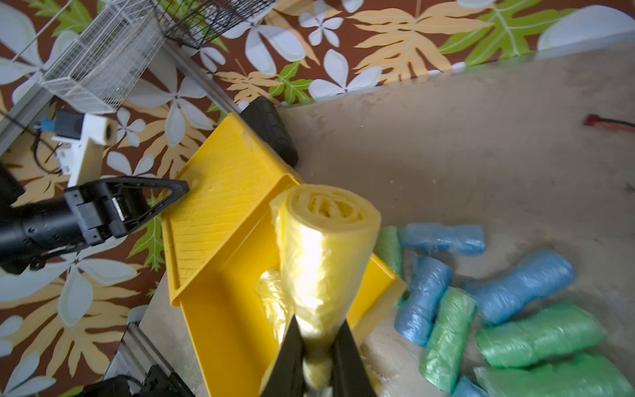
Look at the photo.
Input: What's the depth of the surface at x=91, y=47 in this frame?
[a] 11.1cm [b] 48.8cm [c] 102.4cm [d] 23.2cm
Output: [b] 48.8cm
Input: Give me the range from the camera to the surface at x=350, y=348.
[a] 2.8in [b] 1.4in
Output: [a] 2.8in
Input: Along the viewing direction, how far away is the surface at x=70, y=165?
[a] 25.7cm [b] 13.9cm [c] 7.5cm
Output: [a] 25.7cm
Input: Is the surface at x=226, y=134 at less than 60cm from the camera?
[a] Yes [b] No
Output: [a] Yes
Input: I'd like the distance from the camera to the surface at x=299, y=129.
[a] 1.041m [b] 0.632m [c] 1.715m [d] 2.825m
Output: [b] 0.632m
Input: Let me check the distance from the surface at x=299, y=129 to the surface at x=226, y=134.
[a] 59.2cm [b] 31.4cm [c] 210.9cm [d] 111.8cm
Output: [b] 31.4cm
